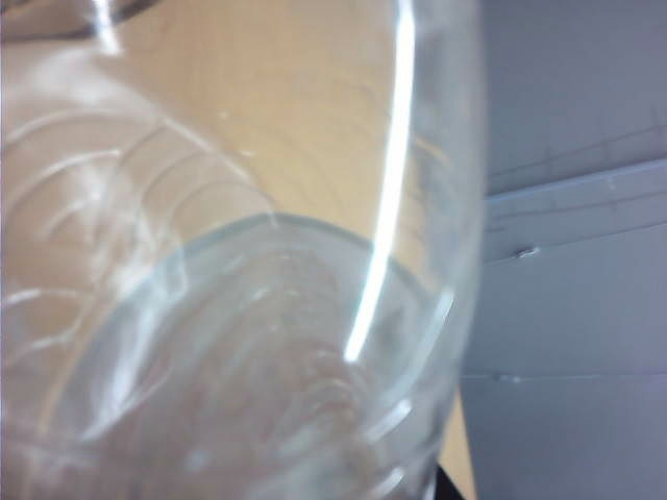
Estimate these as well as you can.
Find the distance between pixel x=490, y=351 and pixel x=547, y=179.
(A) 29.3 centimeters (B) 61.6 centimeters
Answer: (B)
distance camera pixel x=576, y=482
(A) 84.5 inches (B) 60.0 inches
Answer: (B)
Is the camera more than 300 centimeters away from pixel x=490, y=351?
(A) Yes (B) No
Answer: (B)
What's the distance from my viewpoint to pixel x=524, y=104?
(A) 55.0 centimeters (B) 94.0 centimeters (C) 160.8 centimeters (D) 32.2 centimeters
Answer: (C)
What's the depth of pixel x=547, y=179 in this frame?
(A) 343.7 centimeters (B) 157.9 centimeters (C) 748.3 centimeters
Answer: (B)
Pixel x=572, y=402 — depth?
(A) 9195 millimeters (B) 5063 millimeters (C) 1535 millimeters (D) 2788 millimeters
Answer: (C)
